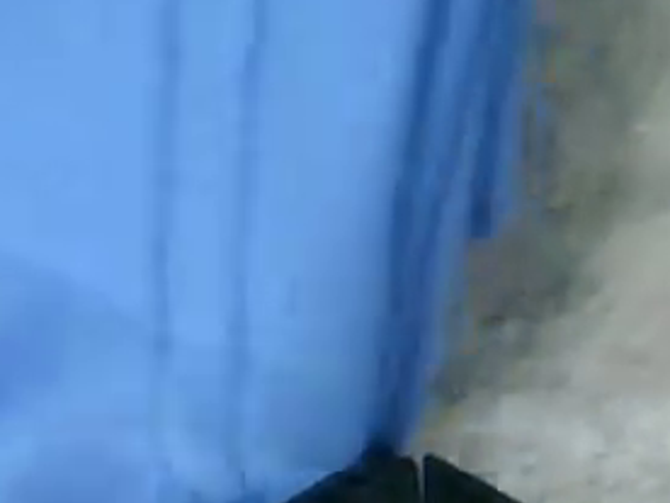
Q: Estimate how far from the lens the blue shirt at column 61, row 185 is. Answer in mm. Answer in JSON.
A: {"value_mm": 128}
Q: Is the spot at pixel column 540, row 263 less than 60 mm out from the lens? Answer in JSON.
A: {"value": false}
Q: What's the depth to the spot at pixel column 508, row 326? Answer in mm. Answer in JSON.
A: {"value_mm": 130}
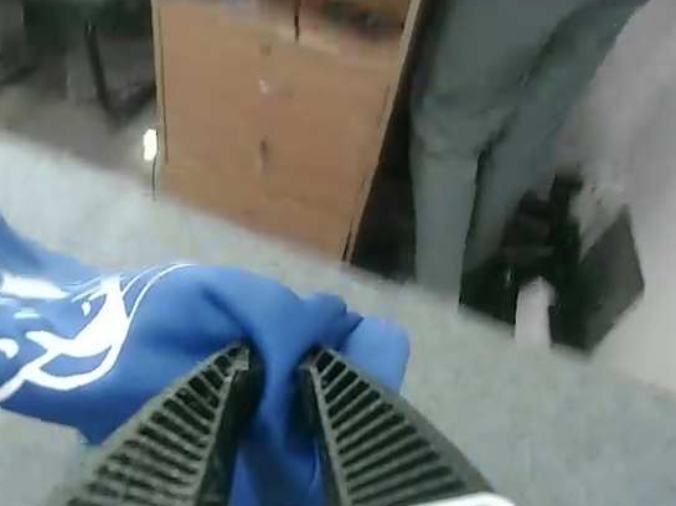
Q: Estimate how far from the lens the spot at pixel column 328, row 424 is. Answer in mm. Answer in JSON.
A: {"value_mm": 99}
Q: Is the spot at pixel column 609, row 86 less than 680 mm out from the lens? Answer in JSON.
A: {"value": false}
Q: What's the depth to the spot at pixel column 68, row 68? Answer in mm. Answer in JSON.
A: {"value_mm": 1802}
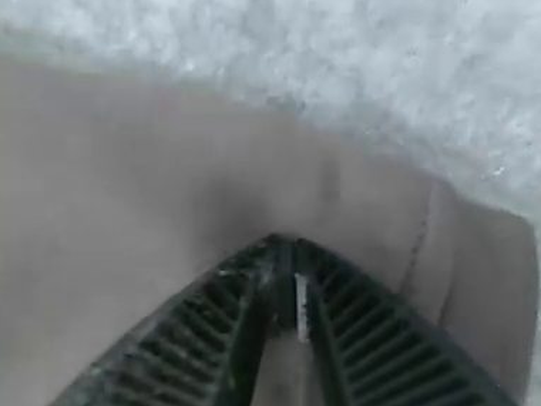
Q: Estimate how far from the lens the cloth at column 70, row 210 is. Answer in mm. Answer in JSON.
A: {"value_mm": 128}
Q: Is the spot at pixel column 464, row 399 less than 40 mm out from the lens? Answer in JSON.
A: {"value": false}
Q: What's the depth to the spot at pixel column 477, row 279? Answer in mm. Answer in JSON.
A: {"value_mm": 124}
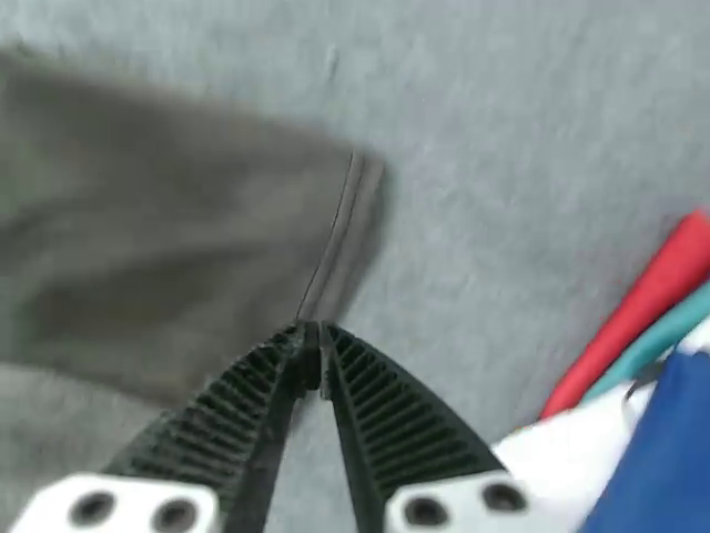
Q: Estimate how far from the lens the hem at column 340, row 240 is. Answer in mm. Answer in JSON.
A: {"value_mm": 255}
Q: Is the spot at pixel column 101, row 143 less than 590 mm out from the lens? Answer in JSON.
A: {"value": true}
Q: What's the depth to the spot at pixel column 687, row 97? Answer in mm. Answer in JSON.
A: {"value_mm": 245}
